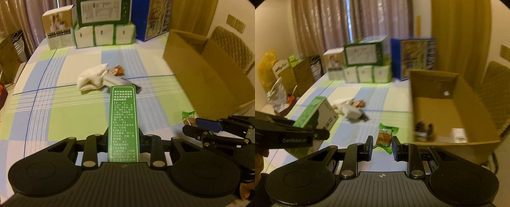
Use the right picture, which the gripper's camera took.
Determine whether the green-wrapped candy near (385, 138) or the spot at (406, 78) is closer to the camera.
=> The green-wrapped candy near (385, 138) is the nearer one.
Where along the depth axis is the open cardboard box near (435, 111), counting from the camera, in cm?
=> Looks like 43cm.
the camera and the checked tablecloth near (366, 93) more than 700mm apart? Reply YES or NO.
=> NO
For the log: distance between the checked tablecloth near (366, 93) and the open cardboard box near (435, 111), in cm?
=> Best guess: 32cm.
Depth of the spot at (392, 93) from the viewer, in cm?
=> 54cm.
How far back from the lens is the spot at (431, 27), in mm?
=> The camera is 569mm from the spot at (431, 27).
